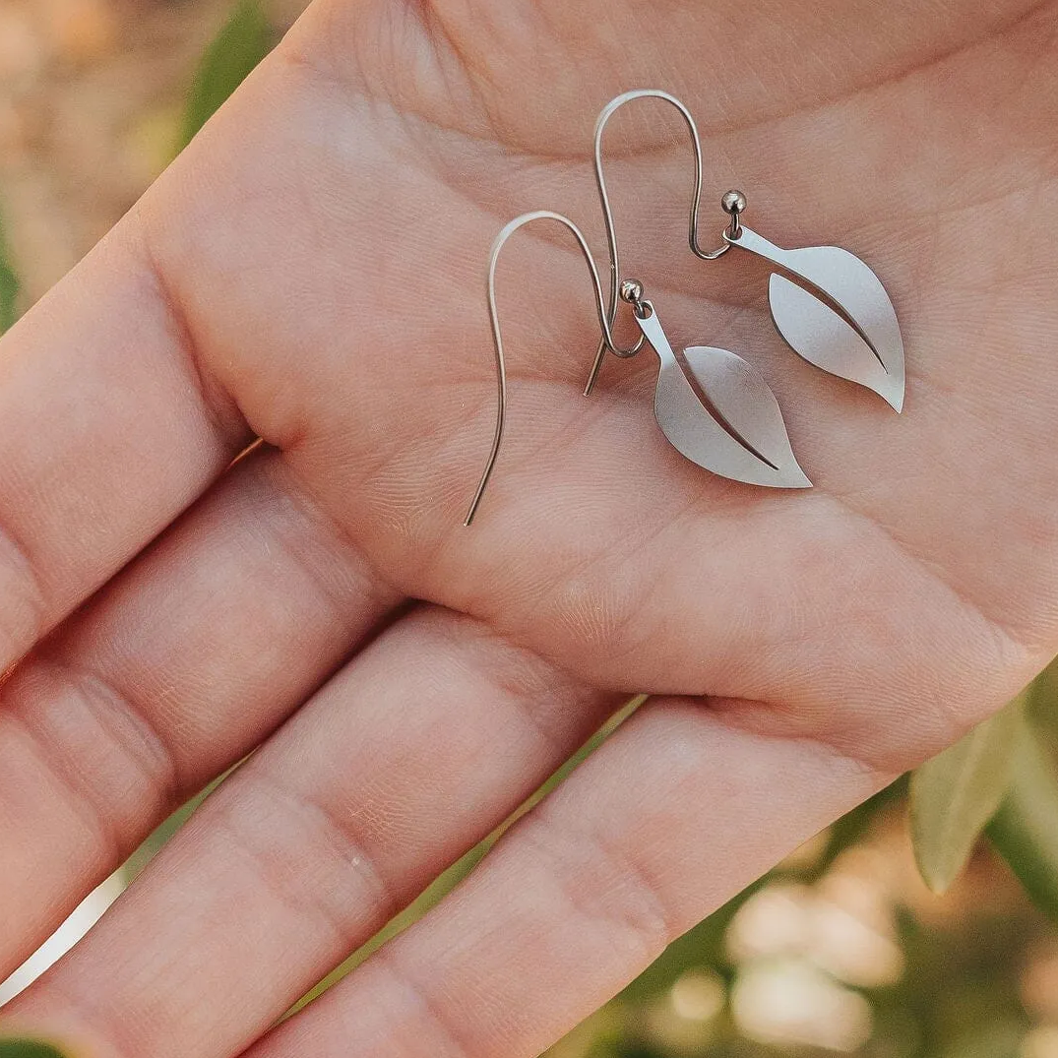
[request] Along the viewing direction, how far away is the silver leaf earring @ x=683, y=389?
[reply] 9.1 in.
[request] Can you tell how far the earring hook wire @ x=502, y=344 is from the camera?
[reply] 9.2 in.
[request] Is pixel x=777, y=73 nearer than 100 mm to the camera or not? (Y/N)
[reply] N.
